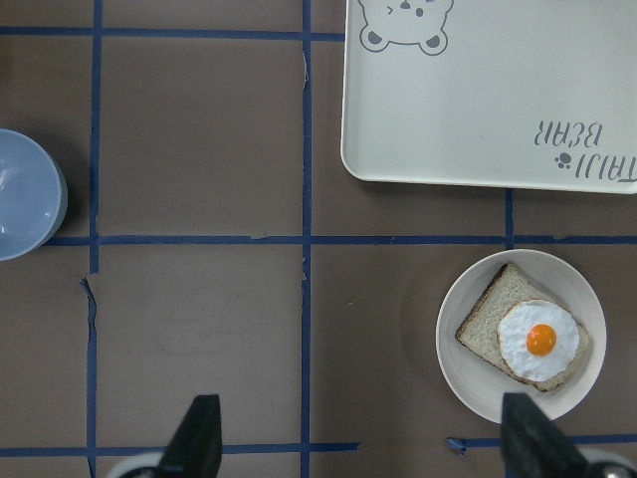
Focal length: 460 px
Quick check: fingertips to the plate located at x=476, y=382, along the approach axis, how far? 0.358 m.
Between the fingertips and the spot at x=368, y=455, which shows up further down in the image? The spot at x=368, y=455.
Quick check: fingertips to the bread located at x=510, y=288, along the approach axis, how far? 0.364 m.
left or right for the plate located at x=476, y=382 Right.
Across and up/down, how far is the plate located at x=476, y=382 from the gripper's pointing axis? Right by 0.163 m / down by 0.147 m.
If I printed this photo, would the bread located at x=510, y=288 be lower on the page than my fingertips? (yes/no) No.
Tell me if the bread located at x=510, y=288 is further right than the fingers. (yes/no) Yes.
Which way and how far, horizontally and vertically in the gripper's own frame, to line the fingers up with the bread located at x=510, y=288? Right by 0.199 m / down by 0.037 m.
